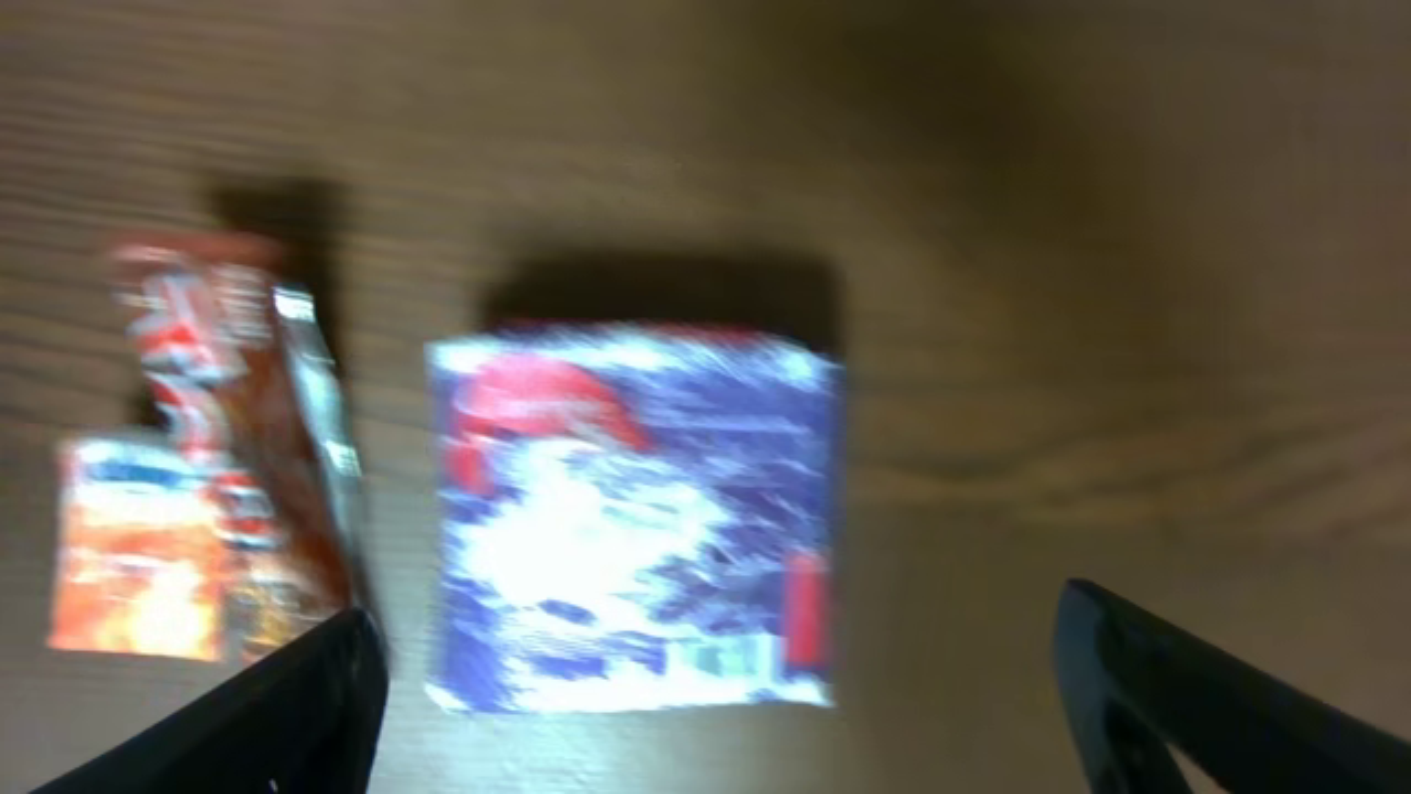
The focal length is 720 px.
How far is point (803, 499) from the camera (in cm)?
22.4
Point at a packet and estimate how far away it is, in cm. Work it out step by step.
Pixel: (640, 440)
Opposite edges: (444, 518), (830, 518)
Span in pixels = 830 - 444 = 386 px
Actual span: about 11.8 cm
Depth = focal length * actual span / span in pixels = 720 * 11.8 / 386 = 22.0 cm
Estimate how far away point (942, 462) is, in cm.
28.2
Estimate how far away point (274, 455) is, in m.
0.231
